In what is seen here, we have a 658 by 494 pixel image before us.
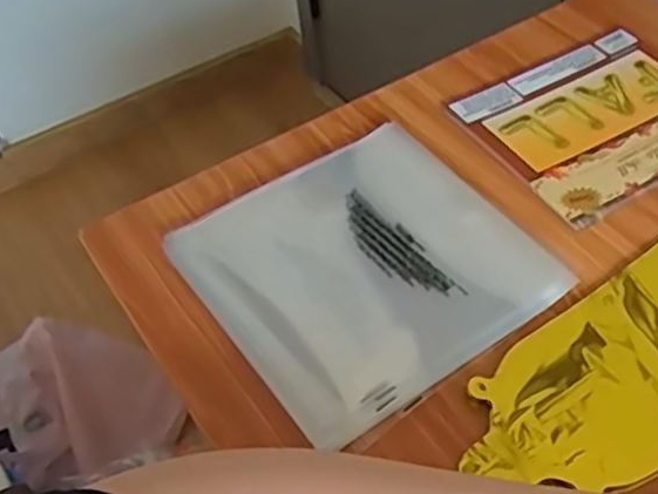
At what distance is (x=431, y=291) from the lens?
516 mm

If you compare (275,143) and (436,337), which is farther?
(275,143)

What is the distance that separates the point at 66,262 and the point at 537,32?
1286mm

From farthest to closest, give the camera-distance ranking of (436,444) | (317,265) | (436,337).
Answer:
(317,265) > (436,337) > (436,444)

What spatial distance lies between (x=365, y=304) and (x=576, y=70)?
0.299 m

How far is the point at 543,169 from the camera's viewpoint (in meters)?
0.583

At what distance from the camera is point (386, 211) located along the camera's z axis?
569 mm

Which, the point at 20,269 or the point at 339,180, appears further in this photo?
the point at 20,269

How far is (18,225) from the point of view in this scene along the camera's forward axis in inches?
68.38

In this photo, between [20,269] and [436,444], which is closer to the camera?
[436,444]

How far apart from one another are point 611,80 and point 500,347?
0.286 m

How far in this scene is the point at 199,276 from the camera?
55.8 centimetres

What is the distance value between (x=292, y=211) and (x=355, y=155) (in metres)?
0.072

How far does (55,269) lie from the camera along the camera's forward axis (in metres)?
1.729

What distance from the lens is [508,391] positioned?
0.454 meters

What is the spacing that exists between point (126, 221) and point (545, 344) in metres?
0.314

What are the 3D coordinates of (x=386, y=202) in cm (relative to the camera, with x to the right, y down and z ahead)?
(4.4, -3.1, 57.2)

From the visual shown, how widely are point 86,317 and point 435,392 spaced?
55.87 inches

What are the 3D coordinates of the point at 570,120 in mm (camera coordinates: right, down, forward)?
(196, -100, 624)

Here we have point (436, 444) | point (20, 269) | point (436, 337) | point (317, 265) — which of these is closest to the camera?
point (436, 444)

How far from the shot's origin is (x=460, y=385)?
1.533ft

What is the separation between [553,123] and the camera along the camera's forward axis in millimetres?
622

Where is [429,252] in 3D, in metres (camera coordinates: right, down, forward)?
(0.072, 0.005, 0.539)
